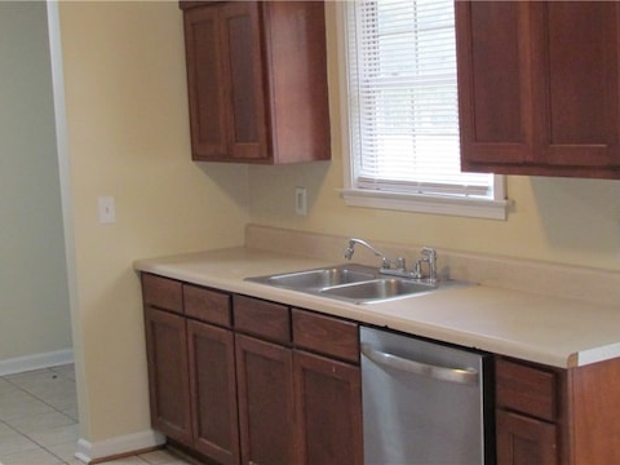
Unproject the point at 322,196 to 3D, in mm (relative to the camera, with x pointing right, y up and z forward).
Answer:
(52, 150, 4508)

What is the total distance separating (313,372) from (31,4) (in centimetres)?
345

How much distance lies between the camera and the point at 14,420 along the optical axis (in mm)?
5263

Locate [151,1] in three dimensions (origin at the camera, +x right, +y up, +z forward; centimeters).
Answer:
(-69, 100, 466)

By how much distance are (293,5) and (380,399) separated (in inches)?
69.2

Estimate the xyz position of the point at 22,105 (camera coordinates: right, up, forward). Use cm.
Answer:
(-162, 72, 606)

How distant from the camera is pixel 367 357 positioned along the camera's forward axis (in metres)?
3.29

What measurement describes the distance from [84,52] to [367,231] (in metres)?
1.42

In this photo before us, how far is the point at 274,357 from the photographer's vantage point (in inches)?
149

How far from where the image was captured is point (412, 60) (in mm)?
3917

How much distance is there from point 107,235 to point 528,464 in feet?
7.89

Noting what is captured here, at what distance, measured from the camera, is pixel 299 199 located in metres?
4.65

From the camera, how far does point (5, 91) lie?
19.7 feet

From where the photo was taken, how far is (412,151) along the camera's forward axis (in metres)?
4.01

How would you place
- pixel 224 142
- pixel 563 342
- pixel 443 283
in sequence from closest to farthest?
pixel 563 342
pixel 443 283
pixel 224 142

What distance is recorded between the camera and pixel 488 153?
317cm

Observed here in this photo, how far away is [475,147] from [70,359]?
3.80 m

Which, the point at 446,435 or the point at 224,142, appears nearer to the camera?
the point at 446,435

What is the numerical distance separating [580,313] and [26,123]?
3.93 m

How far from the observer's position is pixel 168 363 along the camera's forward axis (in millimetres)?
4549

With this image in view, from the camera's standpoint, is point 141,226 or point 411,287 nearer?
point 411,287

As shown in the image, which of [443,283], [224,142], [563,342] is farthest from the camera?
[224,142]

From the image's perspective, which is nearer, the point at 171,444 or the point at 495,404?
the point at 495,404
